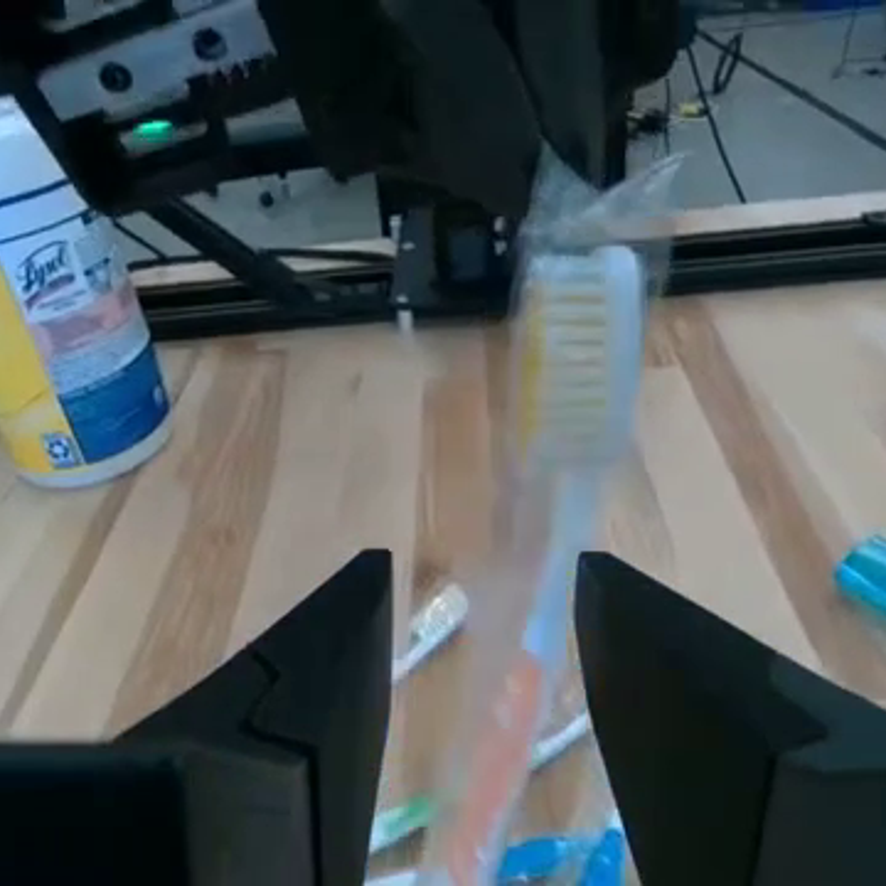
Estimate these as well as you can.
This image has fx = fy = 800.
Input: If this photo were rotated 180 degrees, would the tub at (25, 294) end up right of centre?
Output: yes
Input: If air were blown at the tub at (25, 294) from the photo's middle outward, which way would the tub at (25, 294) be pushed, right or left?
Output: left
